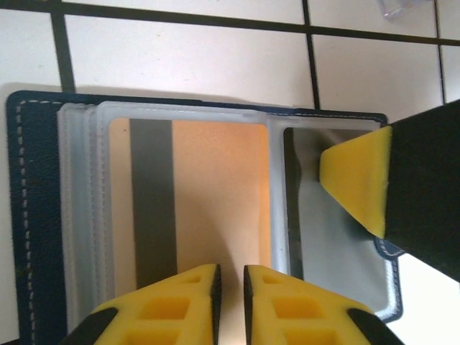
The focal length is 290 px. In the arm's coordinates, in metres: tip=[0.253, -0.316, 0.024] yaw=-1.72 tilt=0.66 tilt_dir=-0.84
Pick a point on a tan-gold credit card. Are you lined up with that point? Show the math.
Tan-gold credit card: at (208, 201)
Going straight down, the gripper lands at: (227, 273)
Error right in the picture ≈ -0.007 m
Error up in the picture ≈ 0.025 m
Picture right, in the arm's axes = (cos(yaw), sin(yaw)) = (cos(-1.72), sin(-1.72)) = (-0.149, -0.989)
Picture up, in the arm's axes = (-sin(yaw), cos(yaw)) = (0.989, -0.149)
Move = error right * picture right + error up * picture up = -0.007 * (-0.149, -0.989) + 0.025 * (0.989, -0.149) = (0.026, 0.003) m
New position = tip + move = (0.253, -0.316) + (0.026, 0.003) = (0.279, -0.313) m
Distance to move = sqrt(0.026^2 + 0.003^2) = 0.026 m
Lined up (within 0.02 m)? 0.026 >= 0.02, so no
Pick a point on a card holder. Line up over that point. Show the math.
Card holder: at (16, 215)
Going straight down, the gripper lands at: (227, 273)
Error right in the picture ≈ -0.063 m
Error up in the picture ≈ 0.022 m
Picture right, in the arm's axes = (cos(yaw), sin(yaw)) = (cos(-1.72), sin(-1.72)) = (-0.149, -0.989)
Picture up, in the arm's axes = (-sin(yaw), cos(yaw)) = (0.989, -0.149)
Move = error right * picture right + error up * picture up = -0.063 * (-0.149, -0.989) + 0.022 * (0.989, -0.149) = (0.031, 0.059) m
New position = tip + move = (0.253, -0.316) + (0.031, 0.059) = (0.284, -0.257) m
Distance to move = sqrt(0.031^2 + 0.059^2) = 0.067 m
Lined up to begin with (within 0.02 m)? 0.067 >= 0.02, so no
